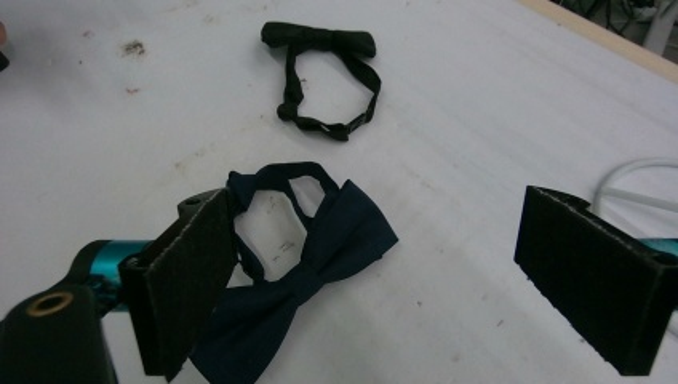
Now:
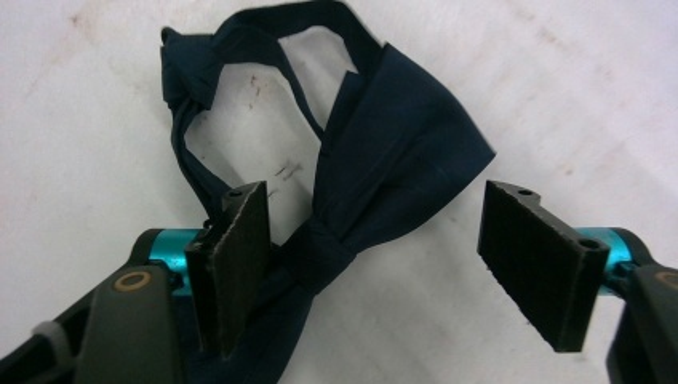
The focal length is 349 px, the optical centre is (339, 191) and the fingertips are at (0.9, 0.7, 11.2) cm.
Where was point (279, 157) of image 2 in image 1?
[282, 239]
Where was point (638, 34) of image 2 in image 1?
[470, 186]
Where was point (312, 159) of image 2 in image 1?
[301, 240]
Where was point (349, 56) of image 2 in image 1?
[323, 190]
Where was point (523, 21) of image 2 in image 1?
[413, 177]
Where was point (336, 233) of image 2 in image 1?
[315, 268]
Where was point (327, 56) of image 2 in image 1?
[310, 191]
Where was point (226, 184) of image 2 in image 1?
[251, 251]
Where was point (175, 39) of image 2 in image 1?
[236, 176]
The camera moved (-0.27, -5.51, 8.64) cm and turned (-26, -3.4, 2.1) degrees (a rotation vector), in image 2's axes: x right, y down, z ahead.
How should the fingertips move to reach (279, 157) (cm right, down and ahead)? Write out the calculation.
Same point in image 1: (282, 239)
Lens distortion: small
Corrected for the turn = (282, 239) rotated by (26, 3.4, -2.1) degrees = (300, 79)
Parallax in y = 79 - 157 = -78 px
Pixels from centre = 79 - 191 = -112 px
Depth = (focal length · move down - pixels from centre · move ahead) / parallax = (349 · (-5.51) - (-112) · 8.64) / (-78) = (-1922.99 - (-967.68)) / (-78) = -955.31 / (-78) = 12.2 cm
Right of the camera = (x - centre x) · depth / focal length = (279 - 339) · 12.2 / 349 = -2.1 cm
Down from the camera = (y - centre y) · depth / focal length = (157 - 191) · 12.2 / 349 = -1.2 cm
From the fingertips = (right, down, depth) - fingertips = (-2.1, -1.2, 12.2) - (0.9, 0.7, 11.2) = (-3.0, -1.9, 1.0) cm
Between the fingers? maybe
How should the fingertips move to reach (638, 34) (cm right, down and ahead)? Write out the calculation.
Same point in image 1: (470, 186)
Lens distortion: small
Corrected for the turn = (470, 186) rotated by (26, 3.4, -2.1) degrees = (509, 6)
Parallax in x = 509 - 638 = -129 px
Pixels from centre = 509 - 339 = 170 px
Depth = (focal length · move right - pixels from centre · move ahead) / parallax = (349 · (-0.27) - 170 · 8.64) / (-129) = (-94.23 - 1468.8) / (-129) = -1563.03 / (-129) = 12.1 cm
Right of the camera = (x - centre x) · depth / focal length = (638 - 339) · 12.1 / 349 = 10.4 cm
Down from the camera = (y - centre y) · depth / focal length = (34 - 191) · 12.1 / 349 = -5.4 cm
From the fingertips = (right, down, depth) - fingertips = (10.4, -5.4, 12.1) - (0.9, 0.7, 11.2) = (9.5, -6.1, 0.9) cm
Between the fingers? no
